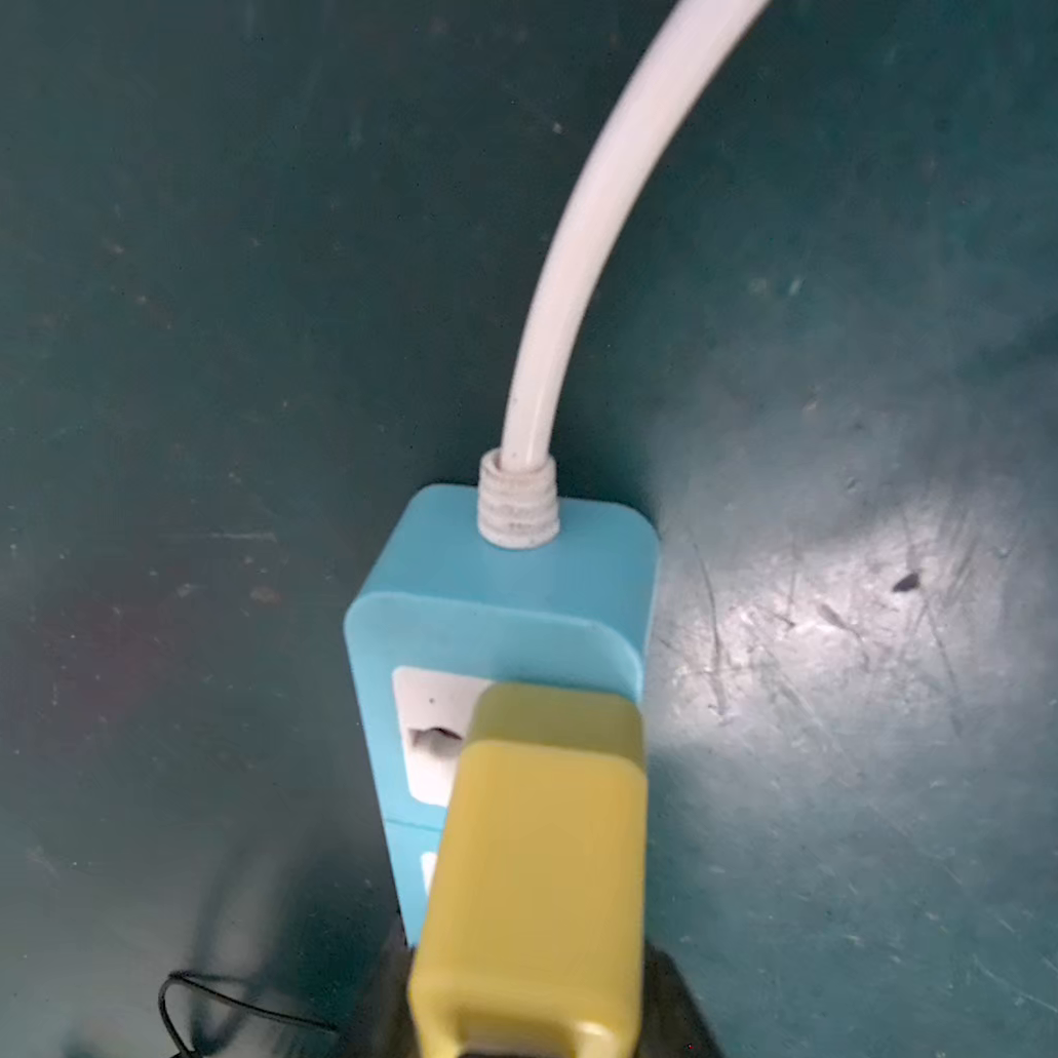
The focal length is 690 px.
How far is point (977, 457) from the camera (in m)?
0.10
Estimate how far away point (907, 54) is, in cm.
8.1
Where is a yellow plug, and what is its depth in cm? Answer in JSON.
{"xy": [531, 946], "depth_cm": 7.1}
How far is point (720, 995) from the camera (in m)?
0.20
